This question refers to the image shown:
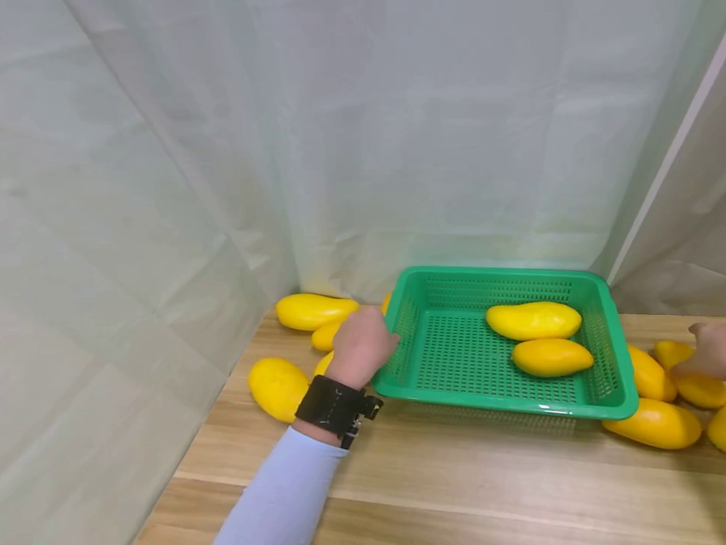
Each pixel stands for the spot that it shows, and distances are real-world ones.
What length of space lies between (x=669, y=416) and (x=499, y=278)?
0.315 m

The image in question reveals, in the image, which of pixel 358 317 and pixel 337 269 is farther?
pixel 337 269

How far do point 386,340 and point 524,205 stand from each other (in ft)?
0.956

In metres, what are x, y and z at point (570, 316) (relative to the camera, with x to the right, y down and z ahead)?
(0.344, 0.082, 0.546)

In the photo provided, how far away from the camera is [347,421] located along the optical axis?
0.405m

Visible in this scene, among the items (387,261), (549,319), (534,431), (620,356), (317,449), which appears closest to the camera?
(317,449)

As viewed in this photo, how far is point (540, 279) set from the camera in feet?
1.863

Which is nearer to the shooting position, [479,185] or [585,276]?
[479,185]

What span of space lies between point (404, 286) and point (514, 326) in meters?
0.200

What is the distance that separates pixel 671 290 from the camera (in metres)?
0.527

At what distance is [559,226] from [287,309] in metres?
0.505

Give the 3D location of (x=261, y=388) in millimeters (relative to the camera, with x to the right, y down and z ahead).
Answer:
(-150, 196, 576)

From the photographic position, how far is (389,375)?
51.9 centimetres

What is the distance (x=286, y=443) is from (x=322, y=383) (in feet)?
0.239

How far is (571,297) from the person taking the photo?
1.877 ft

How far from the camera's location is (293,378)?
1.914 feet

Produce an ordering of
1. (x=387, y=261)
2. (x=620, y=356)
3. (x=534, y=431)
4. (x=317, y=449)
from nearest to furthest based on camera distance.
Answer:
(x=317, y=449) < (x=620, y=356) < (x=534, y=431) < (x=387, y=261)

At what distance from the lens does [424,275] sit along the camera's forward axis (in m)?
0.632

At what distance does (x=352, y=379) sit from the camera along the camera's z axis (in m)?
0.411

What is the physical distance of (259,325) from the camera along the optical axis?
75.7 centimetres

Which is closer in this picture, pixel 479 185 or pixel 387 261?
pixel 479 185

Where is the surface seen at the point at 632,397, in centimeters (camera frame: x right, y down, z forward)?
(33.1, 17.2, 39.1)

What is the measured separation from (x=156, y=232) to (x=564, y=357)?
61.8 cm
